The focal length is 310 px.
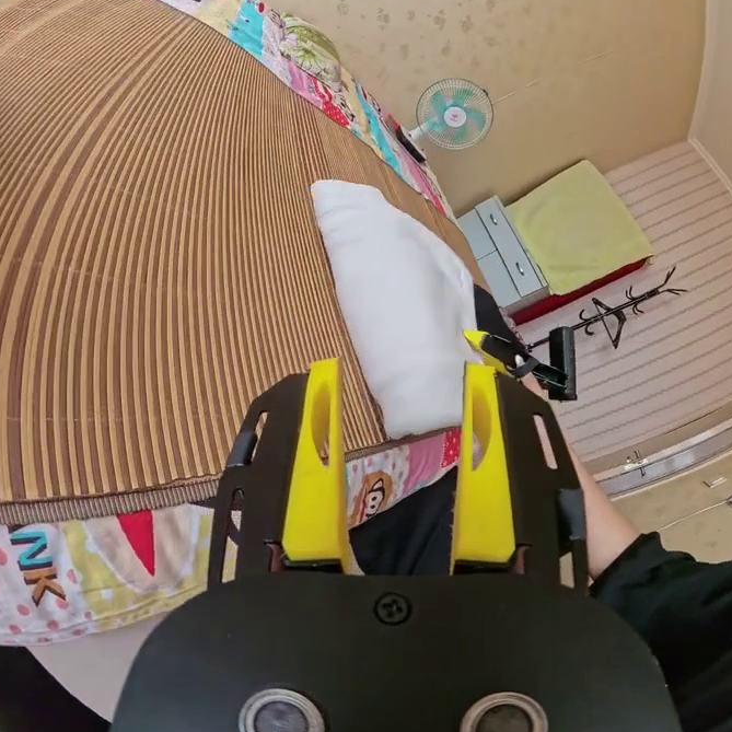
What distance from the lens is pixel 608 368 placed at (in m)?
2.07

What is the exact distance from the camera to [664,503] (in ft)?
3.13

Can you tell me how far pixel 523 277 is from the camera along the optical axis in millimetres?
2063

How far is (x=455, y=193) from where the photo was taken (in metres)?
2.17

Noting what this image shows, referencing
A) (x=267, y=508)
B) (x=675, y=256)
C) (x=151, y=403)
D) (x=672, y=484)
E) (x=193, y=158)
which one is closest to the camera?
(x=267, y=508)

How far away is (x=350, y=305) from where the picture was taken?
371mm

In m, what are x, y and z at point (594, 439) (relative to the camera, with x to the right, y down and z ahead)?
(1.924, 0.636, 2.117)

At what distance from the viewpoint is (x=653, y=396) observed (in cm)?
181.0

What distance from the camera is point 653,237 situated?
5.918ft

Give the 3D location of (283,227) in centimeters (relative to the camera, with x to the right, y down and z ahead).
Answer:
(-10.6, -17.2, 36.1)

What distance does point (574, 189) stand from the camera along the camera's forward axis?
1933 millimetres

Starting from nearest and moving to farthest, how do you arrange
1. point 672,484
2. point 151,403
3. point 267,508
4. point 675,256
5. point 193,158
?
point 267,508, point 151,403, point 193,158, point 672,484, point 675,256

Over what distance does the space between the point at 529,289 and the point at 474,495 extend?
2.37 m

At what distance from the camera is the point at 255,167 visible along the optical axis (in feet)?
1.18

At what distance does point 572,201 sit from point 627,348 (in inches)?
51.96

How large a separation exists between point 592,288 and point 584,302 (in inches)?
6.03

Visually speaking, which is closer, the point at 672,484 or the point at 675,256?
the point at 672,484

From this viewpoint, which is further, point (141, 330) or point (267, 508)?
point (141, 330)

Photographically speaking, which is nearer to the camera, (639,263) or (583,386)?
(639,263)

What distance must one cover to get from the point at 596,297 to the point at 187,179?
2.80 meters

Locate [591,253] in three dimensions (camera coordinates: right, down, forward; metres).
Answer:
(1.711, -0.886, 1.874)

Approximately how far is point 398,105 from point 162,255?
1.81m

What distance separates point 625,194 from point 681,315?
1.26 metres
